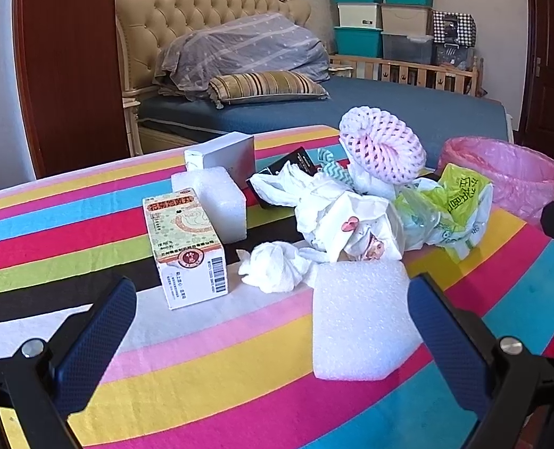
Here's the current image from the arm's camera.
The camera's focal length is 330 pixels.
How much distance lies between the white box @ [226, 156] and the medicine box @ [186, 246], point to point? 17.5 cm
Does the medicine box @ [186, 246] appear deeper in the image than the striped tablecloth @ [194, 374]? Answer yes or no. yes
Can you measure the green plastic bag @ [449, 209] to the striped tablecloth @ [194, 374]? 24.5 cm
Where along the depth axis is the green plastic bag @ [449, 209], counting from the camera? 26.4 cm
